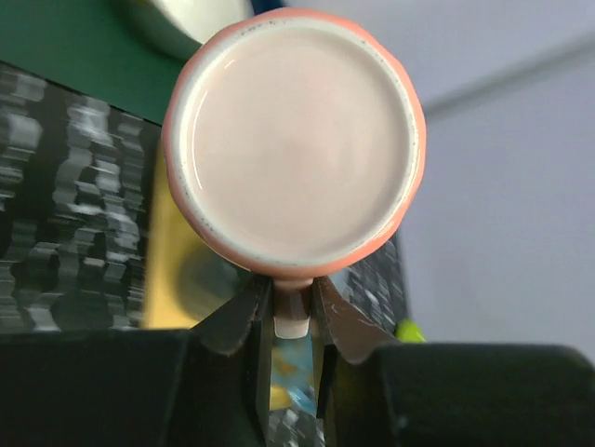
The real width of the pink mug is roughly 8 centimeters.
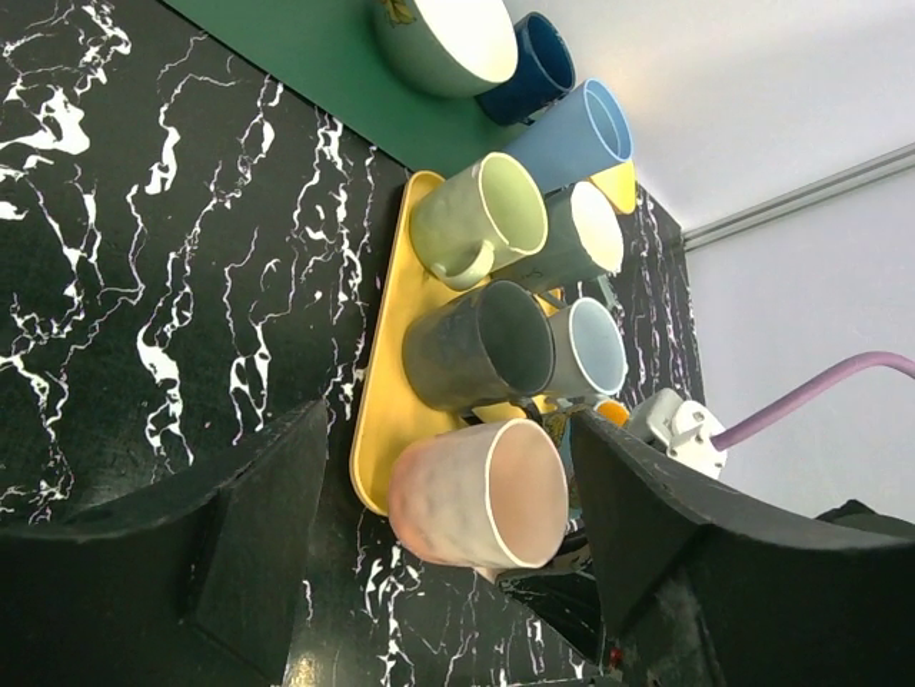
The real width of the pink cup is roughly 11 centimeters.
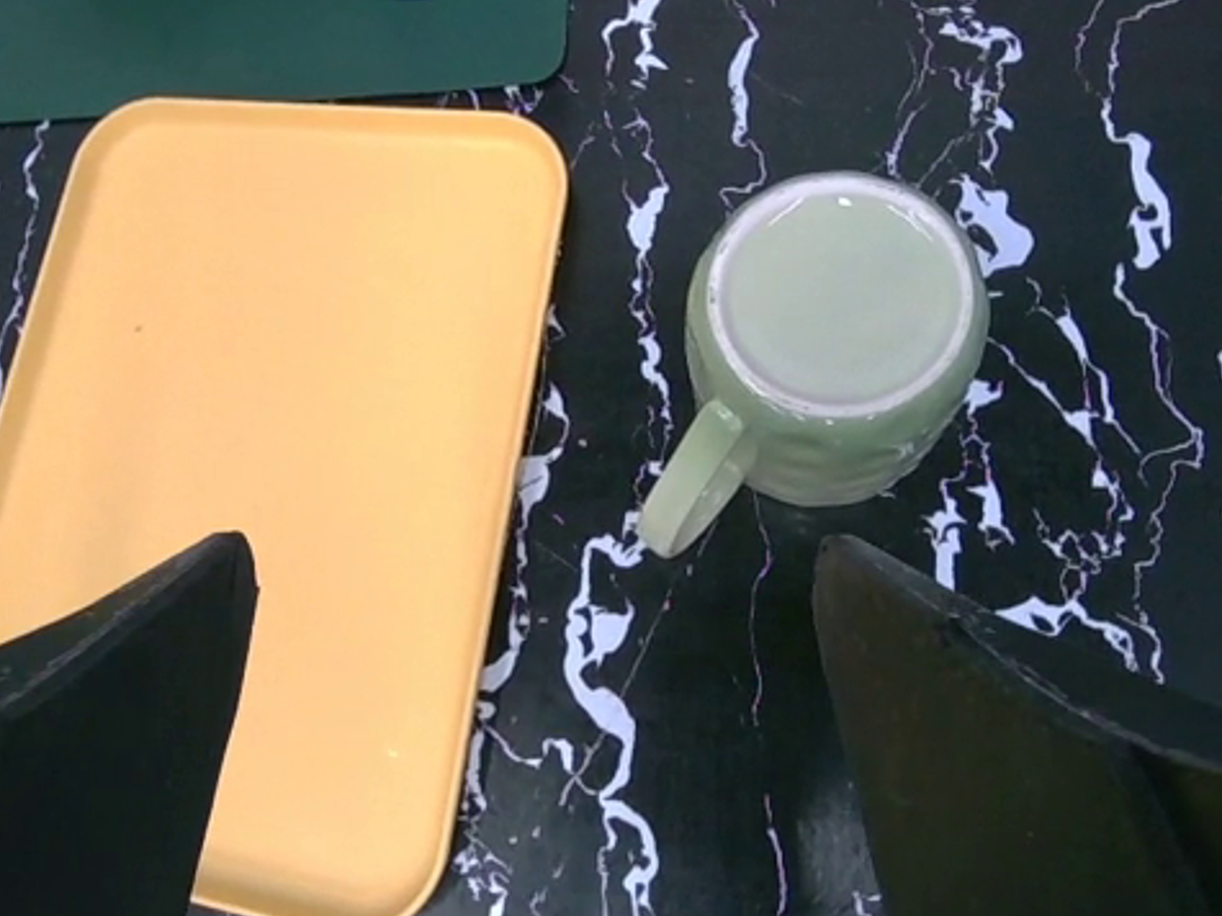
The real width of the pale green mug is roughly 7 centimeters.
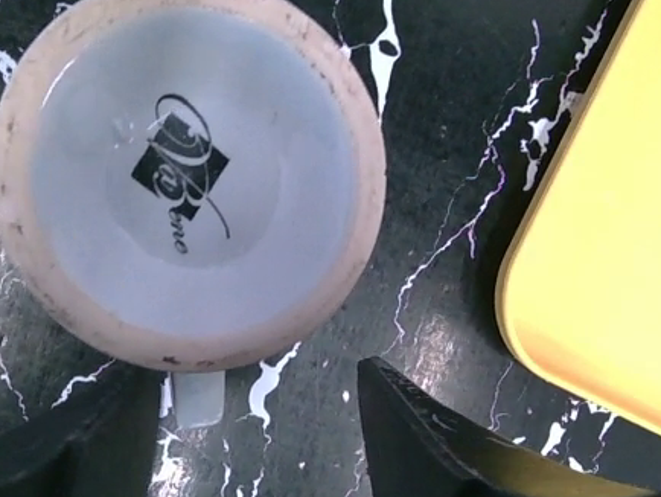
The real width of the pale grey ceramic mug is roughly 7 centimeters.
